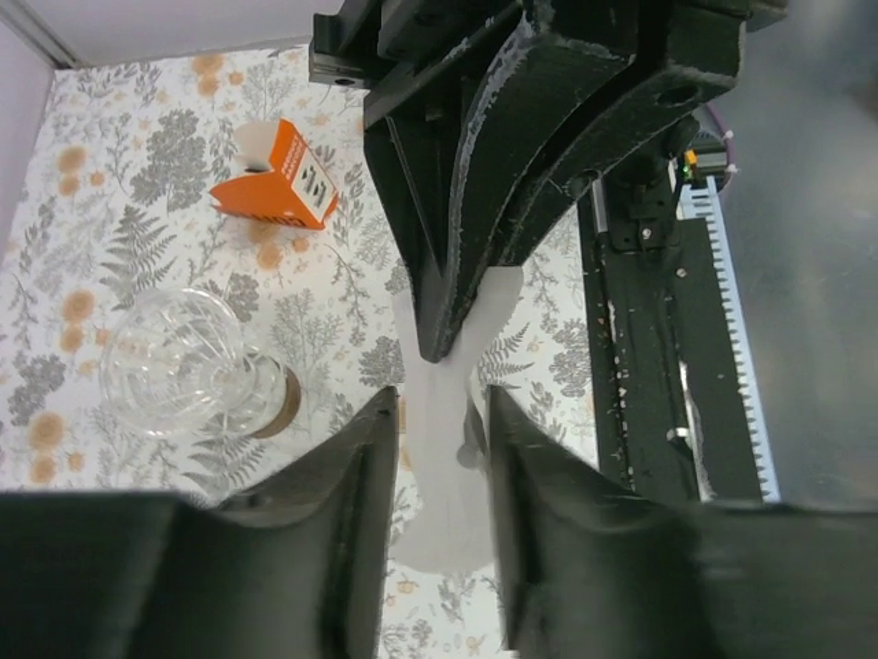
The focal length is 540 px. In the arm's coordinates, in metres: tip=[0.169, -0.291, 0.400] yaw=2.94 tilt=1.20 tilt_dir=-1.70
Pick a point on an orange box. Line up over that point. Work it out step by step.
Orange box: pixel (284, 188)
Going straight down, the gripper lands at: (512, 480)
Error right in the image ≈ -0.208 m
Error up in the image ≈ 0.274 m
Image right, in the arm's axes = (cos(yaw), sin(yaw)) = (cos(2.94), sin(2.94)) = (-0.980, 0.200)
Image up, in the arm's axes = (-sin(yaw), cos(yaw)) = (-0.200, -0.980)
Move = error right × image right + error up × image up = -0.208 × (-0.980, 0.200) + 0.274 × (-0.200, -0.980) = (0.149, -0.310) m
Target = tip + move = (0.169, -0.291) + (0.149, -0.310) = (0.318, -0.601) m
Length of the move = √(0.149² + (-0.310)²) = 0.344 m
Lined up before the move (within 0.02 m)? 0.344 ≥ 0.02, so no
